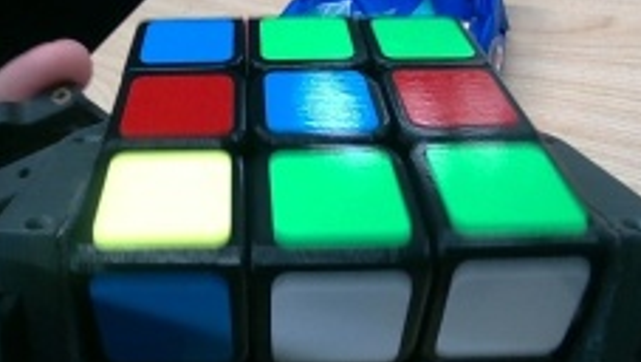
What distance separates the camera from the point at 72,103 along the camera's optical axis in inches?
5.99

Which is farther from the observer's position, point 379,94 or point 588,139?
point 588,139

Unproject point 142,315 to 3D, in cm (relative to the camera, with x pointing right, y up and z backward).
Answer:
(-2.0, -1.5, -6.9)

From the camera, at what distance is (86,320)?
6.9 cm

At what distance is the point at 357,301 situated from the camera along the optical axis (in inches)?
2.80

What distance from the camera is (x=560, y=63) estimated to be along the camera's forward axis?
29.0 centimetres

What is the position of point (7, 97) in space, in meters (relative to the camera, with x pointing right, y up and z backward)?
(-0.088, 0.023, -0.163)

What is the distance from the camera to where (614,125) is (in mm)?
260

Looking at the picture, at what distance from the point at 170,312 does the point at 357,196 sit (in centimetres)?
2.5

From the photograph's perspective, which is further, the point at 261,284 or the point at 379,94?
the point at 379,94

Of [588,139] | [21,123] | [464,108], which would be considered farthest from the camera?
[588,139]

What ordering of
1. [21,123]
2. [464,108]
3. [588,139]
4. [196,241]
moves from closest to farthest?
[196,241] → [464,108] → [21,123] → [588,139]

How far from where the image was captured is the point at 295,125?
0.265 ft

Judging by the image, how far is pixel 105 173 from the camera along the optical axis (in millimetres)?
73

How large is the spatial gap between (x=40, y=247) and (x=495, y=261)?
4.9 cm

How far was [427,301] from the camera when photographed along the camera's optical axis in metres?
0.07

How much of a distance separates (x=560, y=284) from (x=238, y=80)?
1.94 inches

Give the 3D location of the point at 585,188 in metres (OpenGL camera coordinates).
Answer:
(0.033, -0.001, -0.081)

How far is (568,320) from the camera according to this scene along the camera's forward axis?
79 mm

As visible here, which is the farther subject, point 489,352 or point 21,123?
point 21,123

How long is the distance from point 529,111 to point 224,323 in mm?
239
